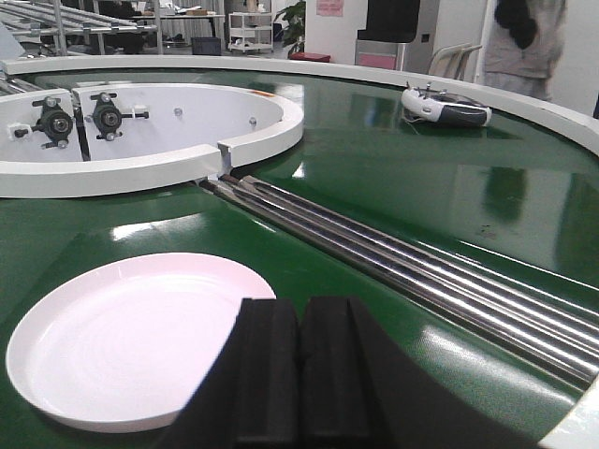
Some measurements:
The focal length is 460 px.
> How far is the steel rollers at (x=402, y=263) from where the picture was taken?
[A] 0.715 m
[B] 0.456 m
[B] 0.456 m
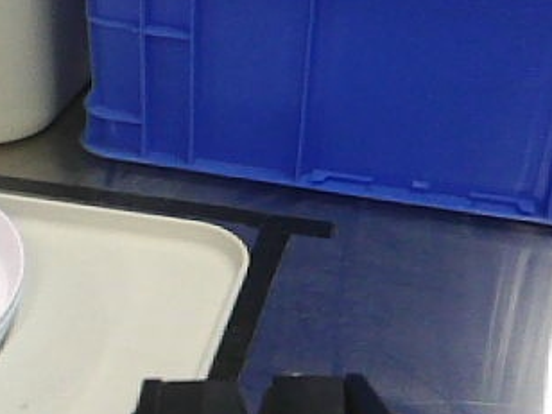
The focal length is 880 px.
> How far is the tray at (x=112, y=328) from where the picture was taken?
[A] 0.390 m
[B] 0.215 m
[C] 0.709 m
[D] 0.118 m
[A] 0.390 m
